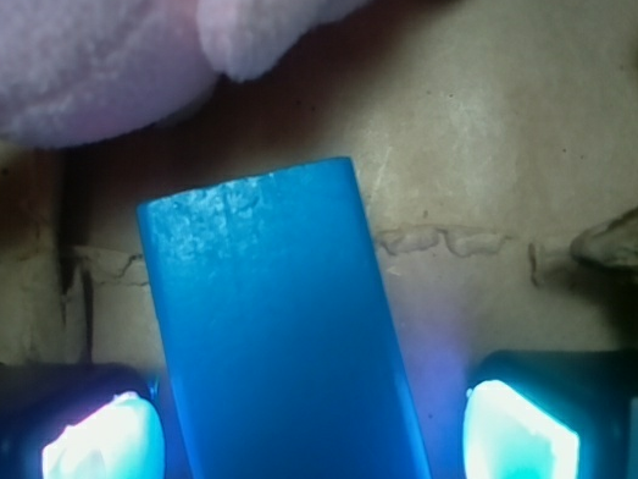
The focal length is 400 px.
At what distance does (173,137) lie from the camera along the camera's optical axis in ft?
0.223

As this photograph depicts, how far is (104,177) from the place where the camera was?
6.7cm

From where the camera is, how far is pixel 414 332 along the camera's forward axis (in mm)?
65

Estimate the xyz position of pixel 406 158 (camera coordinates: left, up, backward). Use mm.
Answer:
(-15, 13, -68)

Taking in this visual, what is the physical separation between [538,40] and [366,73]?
0.098ft

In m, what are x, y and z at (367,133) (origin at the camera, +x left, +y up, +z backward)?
(-0.008, 0.018, -0.068)

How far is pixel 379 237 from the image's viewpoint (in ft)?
0.218

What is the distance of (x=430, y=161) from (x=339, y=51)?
0.024 m

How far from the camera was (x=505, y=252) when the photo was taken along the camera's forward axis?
2.60 inches

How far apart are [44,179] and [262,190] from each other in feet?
0.131

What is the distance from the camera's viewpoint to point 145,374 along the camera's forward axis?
0.063m

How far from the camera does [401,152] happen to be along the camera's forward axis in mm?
68

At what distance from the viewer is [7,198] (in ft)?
0.212

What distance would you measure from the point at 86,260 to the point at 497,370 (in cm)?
6.9

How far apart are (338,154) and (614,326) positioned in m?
0.053

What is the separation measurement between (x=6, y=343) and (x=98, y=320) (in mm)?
17

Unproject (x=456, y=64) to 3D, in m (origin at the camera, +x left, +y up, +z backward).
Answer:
(-0.023, 0.030, -0.069)

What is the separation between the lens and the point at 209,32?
0.039m

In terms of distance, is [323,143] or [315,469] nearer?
[315,469]
